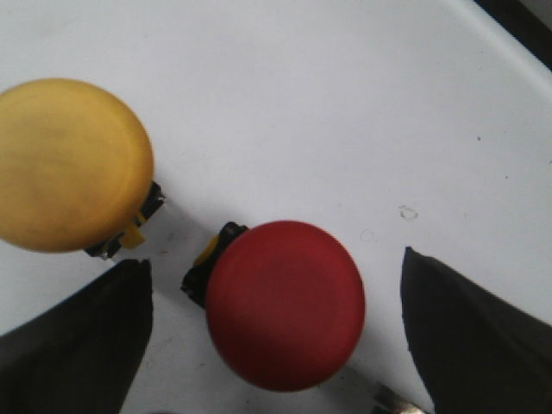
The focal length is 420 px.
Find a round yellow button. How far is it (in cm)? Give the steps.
Pixel: (72, 164)
Endpoints: (81, 81), (81, 249)
Span in the image = 249 - 81 = 168 px
Physical span: about 3.7 cm
Depth = focal length * physical span / span in the image = 420 * 3.7 / 168 = 9.2 cm
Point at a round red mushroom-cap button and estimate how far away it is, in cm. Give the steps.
Pixel: (284, 304)
Endpoints: (211, 339), (351, 258)
Span in the image = sqrt((351 - 211)^2 + (339 - 258)^2) = 162 px
Physical span: about 3.8 cm
Depth = focal length * physical span / span in the image = 420 * 3.8 / 162 = 9.9 cm
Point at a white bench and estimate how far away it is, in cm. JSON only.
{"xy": [345, 104], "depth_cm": 19.5}
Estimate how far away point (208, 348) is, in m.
0.16
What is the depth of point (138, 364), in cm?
10.4
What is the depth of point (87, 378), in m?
0.08
